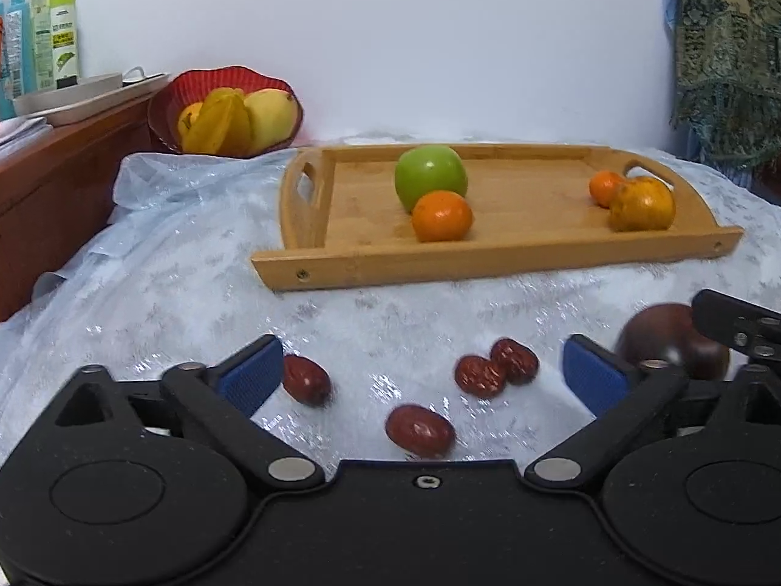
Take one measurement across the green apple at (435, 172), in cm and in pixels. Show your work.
Real span: about 5.6 cm
Endpoints: (394, 185), (462, 164)
Span in pixels = sqrt((462 - 394)^2 + (185 - 164)^2) = 71 px
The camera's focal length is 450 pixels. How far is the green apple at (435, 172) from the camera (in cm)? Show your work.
Distance from the camera = focal length * real span / span in pixels = 450 * 5.6 / 71 = 35.5 cm
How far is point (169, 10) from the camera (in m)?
0.607
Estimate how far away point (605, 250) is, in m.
0.301
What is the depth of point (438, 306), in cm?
27.3
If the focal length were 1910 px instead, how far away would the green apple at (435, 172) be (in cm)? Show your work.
Distance from the camera = focal length * real span / span in pixels = 1910 * 5.6 / 71 = 150.6 cm
